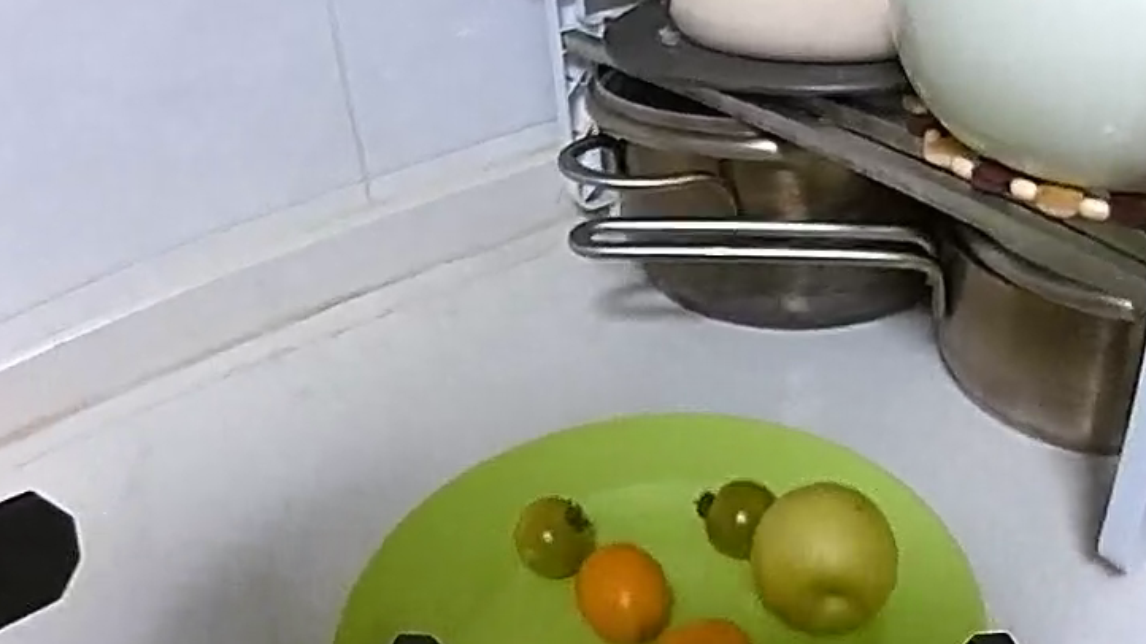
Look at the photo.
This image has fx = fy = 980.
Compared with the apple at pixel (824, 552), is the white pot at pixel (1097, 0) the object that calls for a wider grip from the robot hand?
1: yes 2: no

1: yes

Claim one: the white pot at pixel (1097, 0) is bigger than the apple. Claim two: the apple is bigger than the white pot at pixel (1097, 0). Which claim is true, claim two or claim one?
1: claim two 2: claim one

2: claim one

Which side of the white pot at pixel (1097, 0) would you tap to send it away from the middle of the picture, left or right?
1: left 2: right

1: left

